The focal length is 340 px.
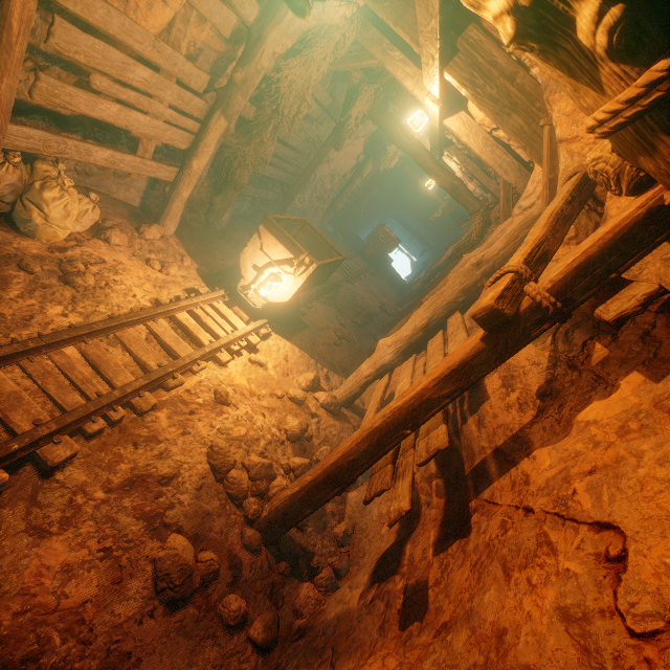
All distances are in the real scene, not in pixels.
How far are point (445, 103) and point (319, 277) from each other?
120 inches

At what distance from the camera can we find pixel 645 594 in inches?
40.8

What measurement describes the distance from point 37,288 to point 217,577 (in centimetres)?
306

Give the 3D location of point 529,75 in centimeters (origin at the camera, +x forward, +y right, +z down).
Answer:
(321, 186, -248)

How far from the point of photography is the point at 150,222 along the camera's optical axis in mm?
5602

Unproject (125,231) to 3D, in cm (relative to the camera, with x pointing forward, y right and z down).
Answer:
(500, -313, -154)

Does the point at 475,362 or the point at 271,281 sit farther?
the point at 271,281

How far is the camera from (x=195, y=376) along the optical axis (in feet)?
12.5

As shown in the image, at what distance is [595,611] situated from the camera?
1.11 metres

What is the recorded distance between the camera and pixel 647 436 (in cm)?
142

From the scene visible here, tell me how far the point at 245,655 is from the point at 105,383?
96.0 inches

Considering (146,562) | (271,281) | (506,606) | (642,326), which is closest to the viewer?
(506,606)

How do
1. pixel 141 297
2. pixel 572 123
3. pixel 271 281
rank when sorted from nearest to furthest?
pixel 572 123
pixel 141 297
pixel 271 281

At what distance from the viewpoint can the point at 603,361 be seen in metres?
2.09

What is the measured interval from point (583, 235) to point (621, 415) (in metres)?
1.80

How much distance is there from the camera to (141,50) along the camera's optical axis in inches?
138

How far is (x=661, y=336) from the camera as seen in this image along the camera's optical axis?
1.82 meters

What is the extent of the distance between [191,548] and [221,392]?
1.57 m

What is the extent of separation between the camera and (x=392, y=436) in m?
2.34

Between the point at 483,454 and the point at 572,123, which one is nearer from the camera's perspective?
the point at 483,454

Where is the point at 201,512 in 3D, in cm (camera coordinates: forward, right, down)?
(276, -110, 146)

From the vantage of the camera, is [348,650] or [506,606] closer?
[506,606]

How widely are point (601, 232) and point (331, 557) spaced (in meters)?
3.59
